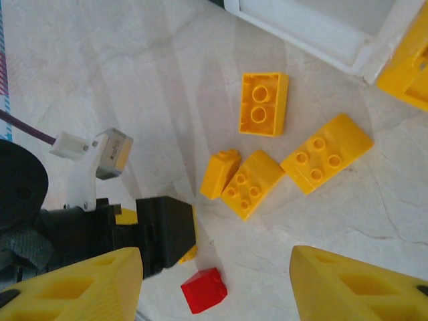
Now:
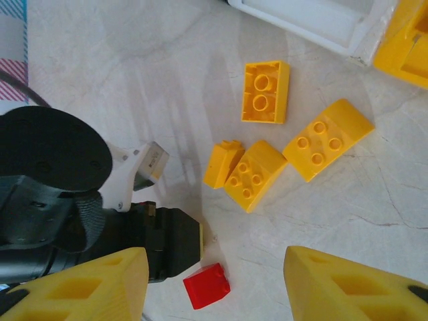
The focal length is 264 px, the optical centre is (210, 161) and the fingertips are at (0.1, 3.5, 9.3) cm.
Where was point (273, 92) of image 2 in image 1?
[271, 104]
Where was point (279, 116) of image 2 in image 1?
[278, 129]
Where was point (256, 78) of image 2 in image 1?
[254, 89]
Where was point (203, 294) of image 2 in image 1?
[201, 298]
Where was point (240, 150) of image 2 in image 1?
[237, 160]
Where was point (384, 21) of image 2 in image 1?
[392, 47]
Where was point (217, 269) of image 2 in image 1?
[214, 274]
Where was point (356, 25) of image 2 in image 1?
[362, 46]
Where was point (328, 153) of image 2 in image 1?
[327, 170]
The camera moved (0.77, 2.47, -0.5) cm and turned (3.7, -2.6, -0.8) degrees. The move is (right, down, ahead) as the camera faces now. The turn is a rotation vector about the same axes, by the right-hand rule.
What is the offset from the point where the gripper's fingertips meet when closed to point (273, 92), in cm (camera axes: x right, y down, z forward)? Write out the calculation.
In image 1: (271, 104)
Lens distortion: small
With the camera's turn undone = (271, 104) rotated by (-3.7, 2.6, 0.8) degrees = (284, 122)
Disparity in y = 122 - 92 = 30 px
Pixels from centre = 122 - 161 = -39 px
Depth = (focal length * move down - pixels from centre * move ahead) / disparity = (264 * 2.47 - (-39) * (-0.5)) / 30 = (652.08 - 19.5) / 30 = 632.58 / 30 = 21.1 cm
Right of the camera = (x - centre x) * depth / focal length = (273 - 210) * 21.1 / 264 = 5.0 cm
Down from the camera = (y - centre y) * depth / focal length = (92 - 161) * 21.1 / 264 = -5.5 cm
From the fingertips = (right, down, depth) - fingertips = (5.0, -5.5, 21.1) - (0.1, 3.5, 9.3) = (4.9, -9.0, 11.8) cm
Is that point where the fingertips would close? no
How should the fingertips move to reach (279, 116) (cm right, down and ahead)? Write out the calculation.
In image 1: (278, 129)
Lens distortion: small
With the camera's turn undone = (278, 129) rotated by (-3.7, 2.6, 0.8) degrees = (291, 147)
Disparity in y = 147 - 116 = 31 px
Pixels from centre = 147 - 161 = -14 px
Depth = (focal length * move down - pixels from centre * move ahead) / disparity = (264 * 2.47 - (-14) * (-0.5)) / 31 = (652.08 - 7) / 31 = 645.08 / 31 = 20.8 cm
Right of the camera = (x - centre x) * depth / focal length = (279 - 210) * 20.8 / 264 = 5.4 cm
Down from the camera = (y - centre y) * depth / focal length = (116 - 161) * 20.8 / 264 = -3.5 cm
From the fingertips = (right, down, depth) - fingertips = (5.4, -3.5, 20.8) - (0.1, 3.5, 9.3) = (5.3, -7.0, 11.5) cm
Is that point where the fingertips would close? no
